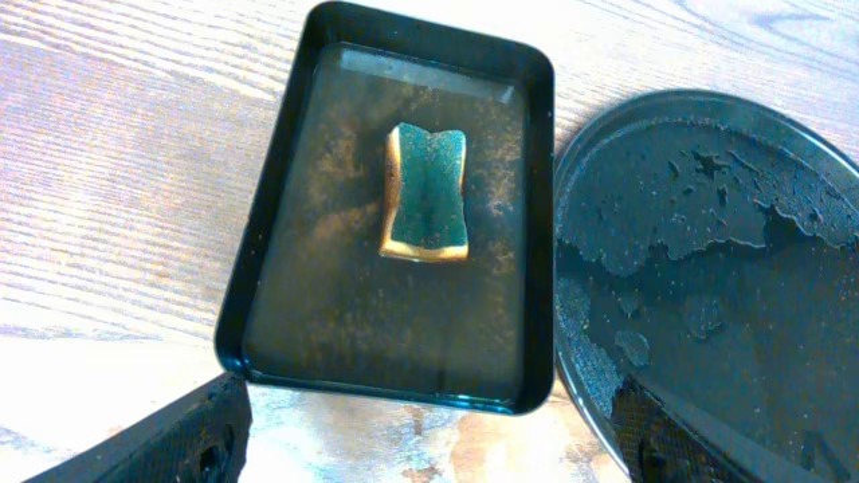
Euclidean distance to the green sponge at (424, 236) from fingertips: 7.2 in
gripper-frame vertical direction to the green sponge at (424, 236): down
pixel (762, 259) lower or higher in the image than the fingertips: higher
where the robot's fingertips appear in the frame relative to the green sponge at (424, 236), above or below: below
